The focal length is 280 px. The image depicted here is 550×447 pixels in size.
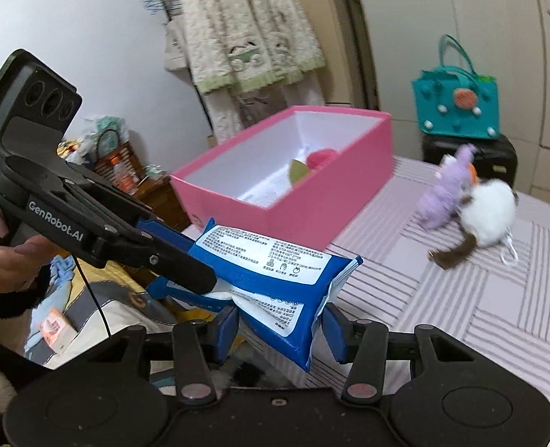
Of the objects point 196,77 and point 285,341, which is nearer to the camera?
point 285,341

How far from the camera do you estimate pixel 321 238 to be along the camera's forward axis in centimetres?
33.8

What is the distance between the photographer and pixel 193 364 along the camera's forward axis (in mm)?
66

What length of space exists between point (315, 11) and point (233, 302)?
132.2 cm

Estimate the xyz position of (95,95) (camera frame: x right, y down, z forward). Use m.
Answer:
(-0.883, -0.656, 1.072)

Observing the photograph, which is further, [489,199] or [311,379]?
[489,199]

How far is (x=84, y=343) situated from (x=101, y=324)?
0.265ft

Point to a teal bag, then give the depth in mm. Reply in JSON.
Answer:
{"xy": [456, 102], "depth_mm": 686}

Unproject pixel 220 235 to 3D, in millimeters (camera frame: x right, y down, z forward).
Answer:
(-39, 9, 199)

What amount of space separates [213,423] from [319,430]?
0.067ft

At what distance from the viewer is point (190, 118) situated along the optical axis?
1517 mm

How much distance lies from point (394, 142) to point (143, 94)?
4.150 ft

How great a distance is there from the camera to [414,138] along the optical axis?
1041 mm

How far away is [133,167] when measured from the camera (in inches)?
44.13

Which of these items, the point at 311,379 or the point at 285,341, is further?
the point at 311,379

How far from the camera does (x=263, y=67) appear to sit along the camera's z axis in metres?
0.946

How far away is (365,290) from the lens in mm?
288

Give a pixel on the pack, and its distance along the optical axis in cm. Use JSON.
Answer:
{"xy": [279, 276], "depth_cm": 15.8}

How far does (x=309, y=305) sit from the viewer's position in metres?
0.140
